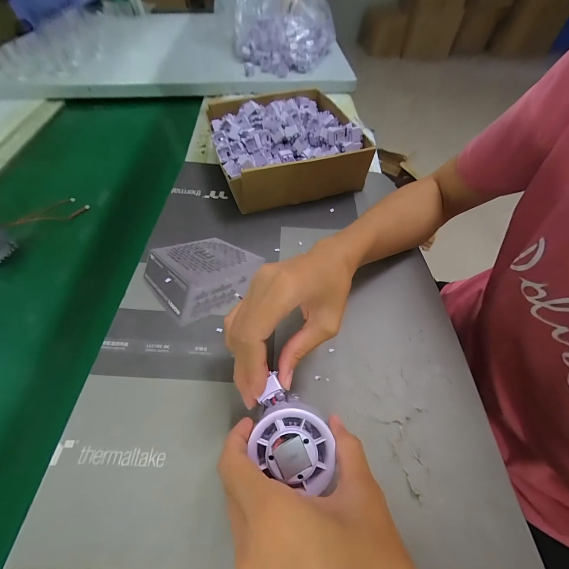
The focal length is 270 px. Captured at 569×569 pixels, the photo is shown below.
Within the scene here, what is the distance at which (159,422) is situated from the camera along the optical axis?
0.231m

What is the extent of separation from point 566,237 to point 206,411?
0.347 metres

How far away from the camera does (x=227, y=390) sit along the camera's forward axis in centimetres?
25.0

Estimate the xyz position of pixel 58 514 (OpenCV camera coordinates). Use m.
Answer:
(-0.163, 0.165, 0.194)

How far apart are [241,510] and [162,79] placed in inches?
49.18

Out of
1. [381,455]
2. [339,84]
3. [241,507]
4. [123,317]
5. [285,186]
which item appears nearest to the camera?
[241,507]

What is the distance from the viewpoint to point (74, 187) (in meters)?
0.702

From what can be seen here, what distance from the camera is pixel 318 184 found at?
0.386 meters

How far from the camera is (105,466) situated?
21.2 cm

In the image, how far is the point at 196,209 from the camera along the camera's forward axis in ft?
1.337

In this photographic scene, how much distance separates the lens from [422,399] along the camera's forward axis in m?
0.247

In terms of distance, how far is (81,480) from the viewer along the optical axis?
0.675ft

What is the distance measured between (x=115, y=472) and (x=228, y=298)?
0.580 ft

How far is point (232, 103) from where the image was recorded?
444 millimetres

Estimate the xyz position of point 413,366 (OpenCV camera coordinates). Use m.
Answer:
(0.127, 0.081, 0.267)

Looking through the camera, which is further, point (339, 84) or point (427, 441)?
point (339, 84)

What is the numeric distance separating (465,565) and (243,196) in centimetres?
40.3

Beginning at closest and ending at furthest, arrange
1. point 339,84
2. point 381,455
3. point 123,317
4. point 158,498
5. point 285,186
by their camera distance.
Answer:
point 158,498, point 381,455, point 123,317, point 285,186, point 339,84

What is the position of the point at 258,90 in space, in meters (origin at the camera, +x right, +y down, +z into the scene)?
(-0.059, -0.440, 0.613)

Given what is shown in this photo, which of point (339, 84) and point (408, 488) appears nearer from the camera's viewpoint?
point (408, 488)

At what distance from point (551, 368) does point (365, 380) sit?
18.7 centimetres

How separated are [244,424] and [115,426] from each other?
120 millimetres

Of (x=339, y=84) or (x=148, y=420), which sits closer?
(x=148, y=420)
